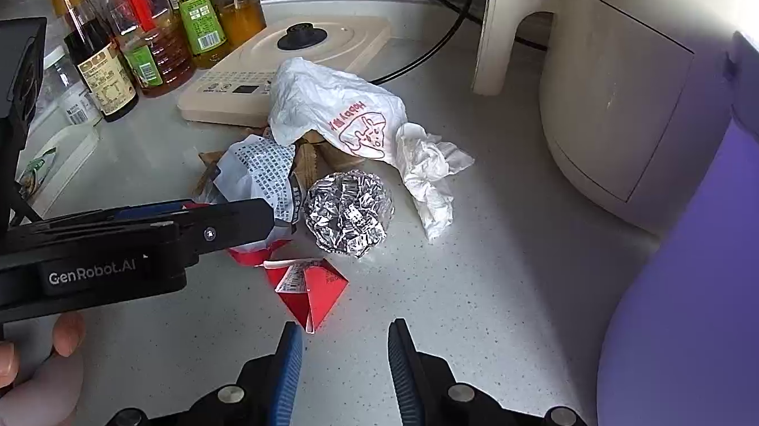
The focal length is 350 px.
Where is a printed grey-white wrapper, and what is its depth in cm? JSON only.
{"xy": [258, 174], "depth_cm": 17.6}
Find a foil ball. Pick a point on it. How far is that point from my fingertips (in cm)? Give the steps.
Where the fingertips would meet: at (345, 335), depth: about 12.9 cm
Foil ball: at (348, 211), depth: about 18.0 cm
Forward = object depth - fingertip depth = 18.0 - 12.9 = 5.1 cm
Right of the fingertips: about 0.2 cm
Down from the fingertips: about -5.1 cm
Straight-line distance = sqrt(forward^2 + right^2 + down^2) = sqrt(5.1^2 + 0.2^2 + (-5.1)^2) = 7.2 cm
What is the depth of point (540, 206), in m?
0.205
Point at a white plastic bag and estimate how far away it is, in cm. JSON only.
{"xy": [336, 117], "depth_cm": 19.7}
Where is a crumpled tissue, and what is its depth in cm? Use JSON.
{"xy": [428, 174], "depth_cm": 19.7}
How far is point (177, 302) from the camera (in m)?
0.203
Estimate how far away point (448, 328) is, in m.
0.172
